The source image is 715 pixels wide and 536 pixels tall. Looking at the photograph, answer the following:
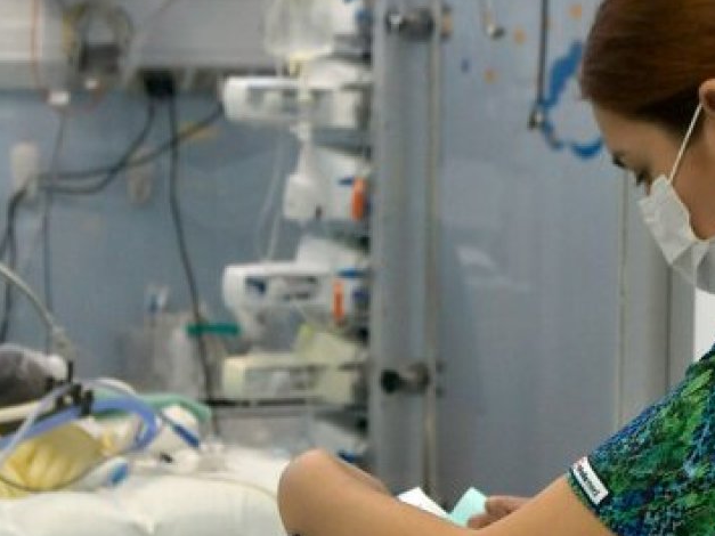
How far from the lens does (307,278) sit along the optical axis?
3.19 metres

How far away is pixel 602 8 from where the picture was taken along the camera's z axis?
4.67 feet

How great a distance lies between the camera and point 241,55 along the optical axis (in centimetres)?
338

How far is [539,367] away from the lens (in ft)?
9.09

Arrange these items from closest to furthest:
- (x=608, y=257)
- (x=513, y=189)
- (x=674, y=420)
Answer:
(x=674, y=420)
(x=608, y=257)
(x=513, y=189)

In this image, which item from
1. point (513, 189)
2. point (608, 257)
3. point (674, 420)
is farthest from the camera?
point (513, 189)

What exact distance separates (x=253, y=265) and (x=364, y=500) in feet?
5.87

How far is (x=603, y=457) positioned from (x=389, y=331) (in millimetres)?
1902

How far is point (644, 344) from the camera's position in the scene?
7.55ft

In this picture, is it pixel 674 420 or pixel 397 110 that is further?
pixel 397 110

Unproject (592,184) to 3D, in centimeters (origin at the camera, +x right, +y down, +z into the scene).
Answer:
(32, -11, 267)

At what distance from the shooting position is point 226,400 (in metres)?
3.07

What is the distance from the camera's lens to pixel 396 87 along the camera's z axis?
3.25m

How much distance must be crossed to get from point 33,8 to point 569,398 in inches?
53.1

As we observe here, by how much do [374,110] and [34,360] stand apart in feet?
2.93

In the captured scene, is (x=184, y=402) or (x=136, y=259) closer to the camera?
(x=184, y=402)

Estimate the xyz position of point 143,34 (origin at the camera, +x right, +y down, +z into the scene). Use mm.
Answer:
(-376, -408, 3434)

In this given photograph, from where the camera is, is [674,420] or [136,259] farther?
[136,259]

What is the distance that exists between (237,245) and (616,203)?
3.39 ft

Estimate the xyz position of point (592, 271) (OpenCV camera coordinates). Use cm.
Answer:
(31, 1, 258)

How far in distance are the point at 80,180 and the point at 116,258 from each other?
0.58 feet

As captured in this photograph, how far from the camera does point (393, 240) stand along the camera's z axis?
127 inches

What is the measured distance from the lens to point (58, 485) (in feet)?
7.75
